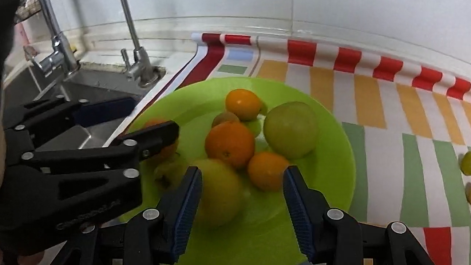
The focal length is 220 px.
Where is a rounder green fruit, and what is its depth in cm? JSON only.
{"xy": [290, 125], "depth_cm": 17.6}
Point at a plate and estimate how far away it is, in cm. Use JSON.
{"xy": [256, 245], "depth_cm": 13.6}
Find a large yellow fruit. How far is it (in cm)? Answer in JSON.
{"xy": [221, 203], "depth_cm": 13.7}
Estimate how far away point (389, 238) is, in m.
0.057
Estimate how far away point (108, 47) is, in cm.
43.7
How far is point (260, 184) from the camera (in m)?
0.165
